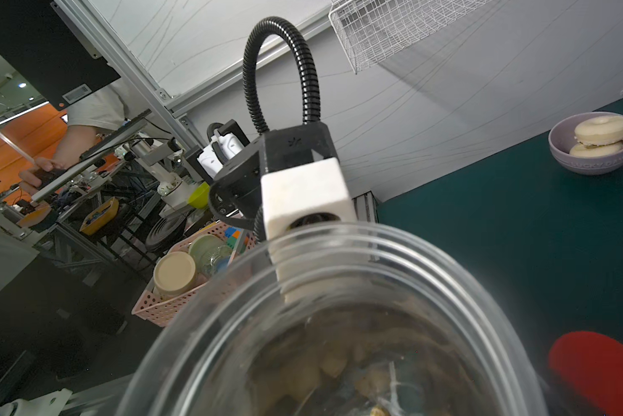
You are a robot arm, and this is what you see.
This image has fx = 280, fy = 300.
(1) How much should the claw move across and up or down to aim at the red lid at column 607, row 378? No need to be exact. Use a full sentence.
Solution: To line the gripper up with the red lid at column 607, row 378, it should move 20 centimeters right and 14 centimeters down.
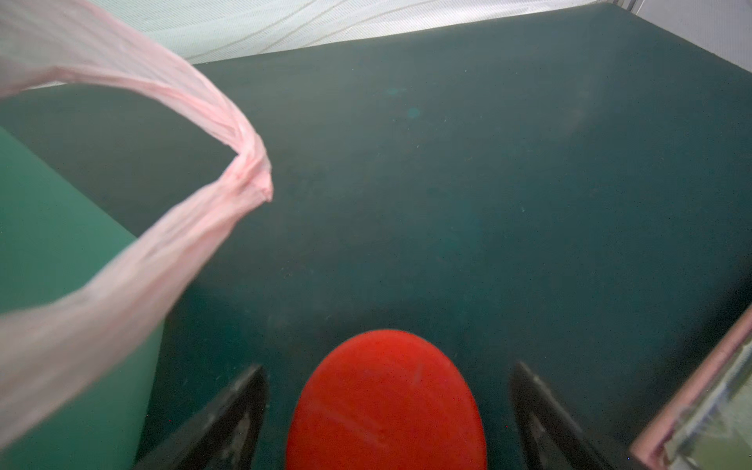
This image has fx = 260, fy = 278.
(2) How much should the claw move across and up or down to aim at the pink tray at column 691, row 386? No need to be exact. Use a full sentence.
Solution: To line the gripper up with the pink tray at column 691, row 386, it should move 12 centimeters right and 1 centimeter down.
